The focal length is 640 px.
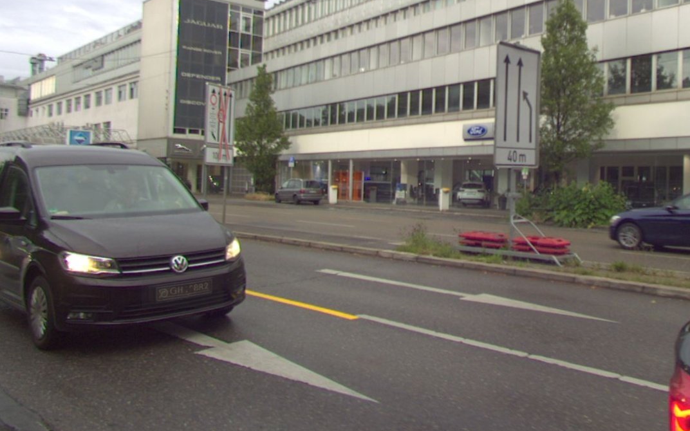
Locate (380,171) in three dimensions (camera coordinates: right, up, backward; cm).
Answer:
(388, 460, -6903)

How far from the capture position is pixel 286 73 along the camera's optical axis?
5514 centimetres

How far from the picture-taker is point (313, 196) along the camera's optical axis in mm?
44714

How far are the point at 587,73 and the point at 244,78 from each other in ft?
137

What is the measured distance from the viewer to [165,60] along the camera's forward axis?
6344cm

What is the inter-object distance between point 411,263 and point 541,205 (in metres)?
19.5

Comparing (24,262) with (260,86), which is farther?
(260,86)

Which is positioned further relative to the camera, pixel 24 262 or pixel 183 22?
pixel 183 22

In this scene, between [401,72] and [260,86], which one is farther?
[260,86]

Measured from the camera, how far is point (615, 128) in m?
26.9

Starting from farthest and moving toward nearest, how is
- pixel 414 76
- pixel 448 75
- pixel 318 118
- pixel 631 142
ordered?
1. pixel 318 118
2. pixel 414 76
3. pixel 448 75
4. pixel 631 142

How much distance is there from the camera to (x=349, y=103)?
1940 inches

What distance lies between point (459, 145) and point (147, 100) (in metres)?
41.1

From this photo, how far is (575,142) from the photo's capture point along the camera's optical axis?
24.9 meters

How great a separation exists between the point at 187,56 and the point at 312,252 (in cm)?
5523

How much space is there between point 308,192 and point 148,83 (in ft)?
99.2

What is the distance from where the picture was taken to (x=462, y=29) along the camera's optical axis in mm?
35932

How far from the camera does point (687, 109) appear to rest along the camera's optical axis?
24.0 meters

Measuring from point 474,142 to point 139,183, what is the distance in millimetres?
28631

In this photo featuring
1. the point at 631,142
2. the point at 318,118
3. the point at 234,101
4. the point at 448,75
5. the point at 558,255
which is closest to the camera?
the point at 558,255

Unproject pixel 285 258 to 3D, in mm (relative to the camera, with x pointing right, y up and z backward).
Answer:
(-1001, -728, -11603)

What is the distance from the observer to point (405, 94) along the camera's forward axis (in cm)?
4165

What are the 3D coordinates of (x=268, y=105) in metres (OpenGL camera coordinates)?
(-5.83, 8.40, -51.05)
